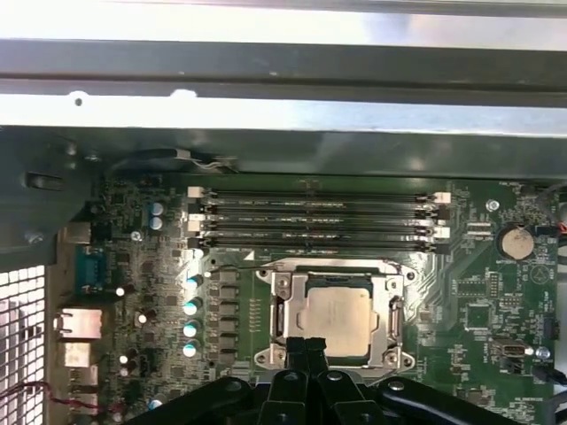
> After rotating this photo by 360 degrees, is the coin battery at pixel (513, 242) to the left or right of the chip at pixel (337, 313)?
right
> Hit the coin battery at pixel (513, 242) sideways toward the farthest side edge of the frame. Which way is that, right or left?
left
